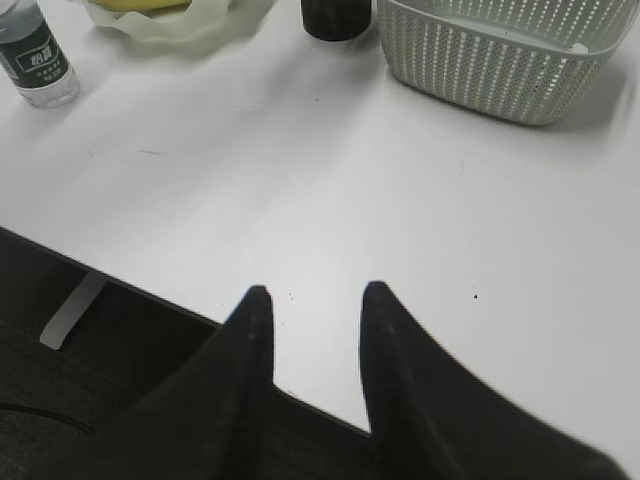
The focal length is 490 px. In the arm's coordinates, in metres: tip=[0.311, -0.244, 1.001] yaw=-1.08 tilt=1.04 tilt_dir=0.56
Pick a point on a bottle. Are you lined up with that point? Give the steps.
Bottle: at (332, 20)
Spot straight below the gripper: (355, 469)
Gap right in the picture ≈ 0.003 m
Gap up in the picture ≈ 0.411 m
Picture right, in the arm's axes = (cos(yaw), sin(yaw)) = (cos(-1.08), sin(-1.08)) = (0.471, -0.882)
Picture up, in the arm's axes = (-sin(yaw), cos(yaw)) = (0.882, 0.471)
Move = gap right · picture right + gap up · picture up = 0.003 · (0.471, -0.882) + 0.411 · (0.882, 0.471) = (0.364, 0.191) m
Goal = tip + move = (0.311, -0.244) + (0.364, 0.191) = (0.675, -0.053) m
Distance to move = √(0.364² + 0.191²) = 0.411 m
Lined up (within 0.02 m)? 0.411 ≥ 0.02, so no
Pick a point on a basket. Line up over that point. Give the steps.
Basket: at (516, 60)
Spot straight below the gripper: (355, 469)
Gap right in the picture ≈ 0.143 m
Gap up in the picture ≈ 0.267 m
Picture right, in the arm's axes = (cos(yaw), sin(yaw)) = (cos(-1.08), sin(-1.08)) = (0.471, -0.882)
Picture up, in the arm's axes = (-sin(yaw), cos(yaw)) = (0.882, 0.471)
Move = gap right · picture right + gap up · picture up = 0.143 · (0.471, -0.882) + 0.267 · (0.882, 0.471) = (0.303, 0.000) m
Goal = tip + move = (0.311, -0.244) + (0.303, 0.000) = (0.614, -0.244) m
Distance to move = √(0.303² + 0.000²) = 0.303 m
Lined up before moving (within 0.02 m)? 0.303 ≥ 0.02, so no
